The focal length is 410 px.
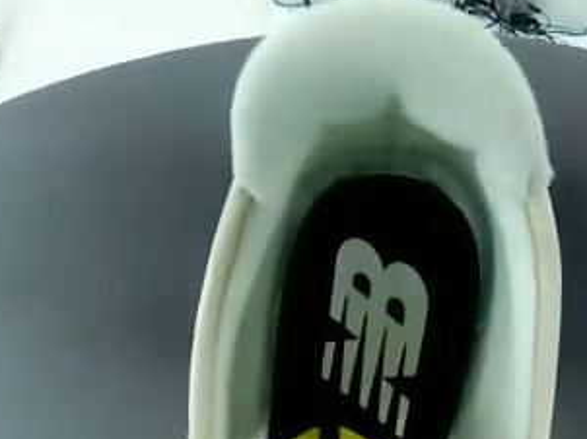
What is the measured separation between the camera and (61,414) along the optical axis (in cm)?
18.8

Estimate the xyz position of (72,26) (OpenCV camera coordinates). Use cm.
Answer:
(-86.3, -79.2, 131.5)

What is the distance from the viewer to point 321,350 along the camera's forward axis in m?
0.114

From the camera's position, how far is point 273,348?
0.114 m

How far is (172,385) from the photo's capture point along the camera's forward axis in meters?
0.173

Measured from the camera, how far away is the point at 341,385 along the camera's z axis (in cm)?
11.2

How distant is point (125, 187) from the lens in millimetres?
192

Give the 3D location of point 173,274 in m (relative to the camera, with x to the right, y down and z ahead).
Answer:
(-0.054, 0.024, 0.179)

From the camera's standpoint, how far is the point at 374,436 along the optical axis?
109 millimetres

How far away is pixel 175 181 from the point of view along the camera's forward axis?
185mm

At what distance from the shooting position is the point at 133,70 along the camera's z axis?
20.3cm

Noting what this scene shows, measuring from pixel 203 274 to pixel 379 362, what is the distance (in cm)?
9.3

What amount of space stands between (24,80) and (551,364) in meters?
1.829

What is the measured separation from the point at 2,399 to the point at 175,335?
0.157 m

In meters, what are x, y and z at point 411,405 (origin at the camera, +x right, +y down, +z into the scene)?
(0.034, 0.054, 0.107)

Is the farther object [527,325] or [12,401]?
[12,401]

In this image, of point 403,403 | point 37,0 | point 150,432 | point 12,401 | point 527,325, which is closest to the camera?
point 527,325

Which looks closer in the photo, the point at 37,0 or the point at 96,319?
the point at 96,319

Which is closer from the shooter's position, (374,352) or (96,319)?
(374,352)

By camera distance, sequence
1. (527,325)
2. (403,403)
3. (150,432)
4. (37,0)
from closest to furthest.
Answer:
(527,325)
(403,403)
(150,432)
(37,0)

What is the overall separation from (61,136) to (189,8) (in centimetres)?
115.9

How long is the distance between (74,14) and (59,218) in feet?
5.228

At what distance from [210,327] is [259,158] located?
0.039 meters
